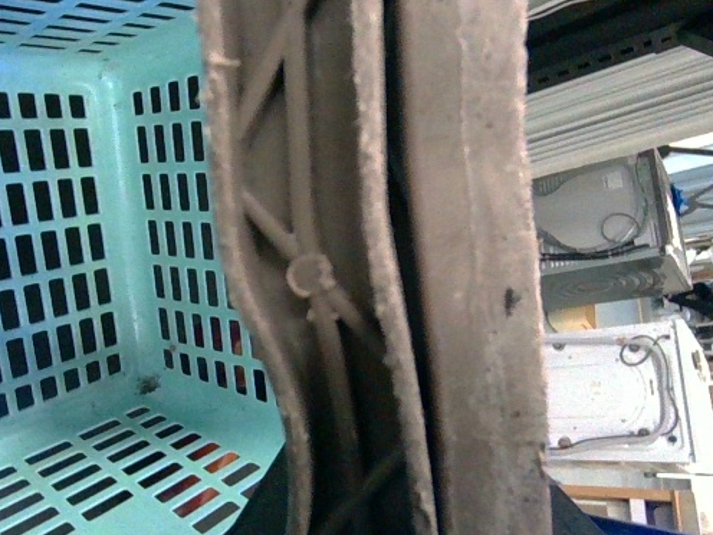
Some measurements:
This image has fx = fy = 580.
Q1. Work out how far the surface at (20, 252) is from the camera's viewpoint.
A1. about 29.3 cm

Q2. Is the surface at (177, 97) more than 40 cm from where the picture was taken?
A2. no

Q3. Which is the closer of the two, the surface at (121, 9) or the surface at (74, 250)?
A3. the surface at (121, 9)

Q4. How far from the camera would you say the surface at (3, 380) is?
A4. about 29.5 cm

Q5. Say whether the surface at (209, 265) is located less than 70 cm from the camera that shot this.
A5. yes

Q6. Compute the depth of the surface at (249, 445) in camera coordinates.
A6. about 29.8 cm

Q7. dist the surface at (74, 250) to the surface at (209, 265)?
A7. about 7.7 cm

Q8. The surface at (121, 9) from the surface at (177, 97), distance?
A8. about 6.7 cm

